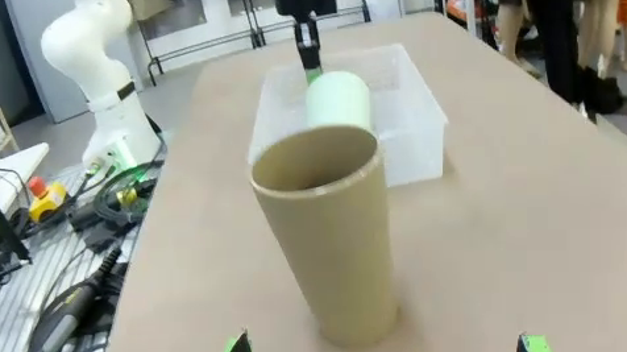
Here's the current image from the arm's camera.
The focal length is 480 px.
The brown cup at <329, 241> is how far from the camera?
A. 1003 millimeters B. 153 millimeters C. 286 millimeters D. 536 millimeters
C
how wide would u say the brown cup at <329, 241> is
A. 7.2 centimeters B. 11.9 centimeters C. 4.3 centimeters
A
